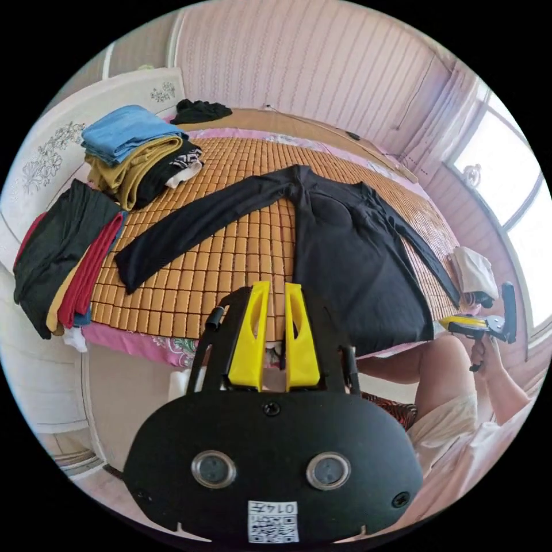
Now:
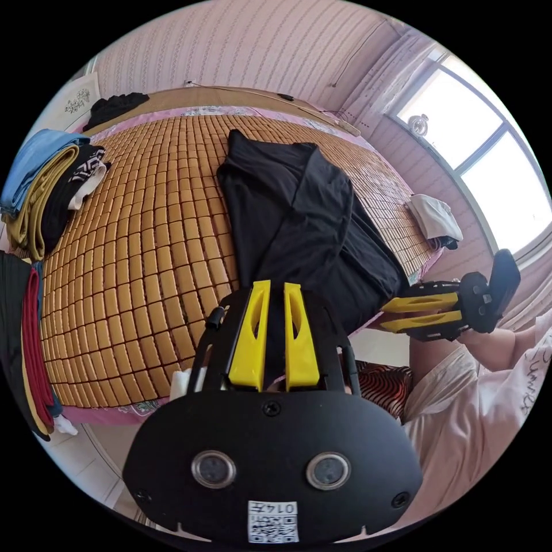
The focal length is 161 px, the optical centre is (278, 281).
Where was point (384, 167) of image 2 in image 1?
[436, 216]
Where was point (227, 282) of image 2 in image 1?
[281, 277]
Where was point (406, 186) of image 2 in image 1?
[453, 238]
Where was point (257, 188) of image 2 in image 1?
[318, 216]
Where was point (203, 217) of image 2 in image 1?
[273, 227]
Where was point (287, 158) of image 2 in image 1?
[346, 196]
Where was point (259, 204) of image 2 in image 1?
[317, 228]
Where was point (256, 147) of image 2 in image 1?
[322, 182]
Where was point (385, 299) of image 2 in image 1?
[407, 333]
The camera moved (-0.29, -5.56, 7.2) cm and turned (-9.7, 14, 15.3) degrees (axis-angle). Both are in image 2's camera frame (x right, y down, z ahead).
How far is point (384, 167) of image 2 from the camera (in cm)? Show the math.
Match in image 1: (436, 216)
Lens distortion: too large to triangulate
Estimated depth ≈ 86.1 cm
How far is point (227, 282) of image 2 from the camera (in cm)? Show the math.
Match in image 1: (281, 277)
Lens distortion: small
With the camera's turn undone = (281, 277) rotated by (9.7, -14, -15.3) degrees = (236, 254)
Disparity in y = 254 − 282 = -28 px
Pixels from centre = 254 − 281 = -27 px
Depth = (focal length × move down − pixels from centre × move ahead) / disparity = (161 × (-5.56) − (-27) × 7.2) / (-28) = (-895.16 − (-194.4)) / (-28) = -700.76 / (-28) = 25.0 cm
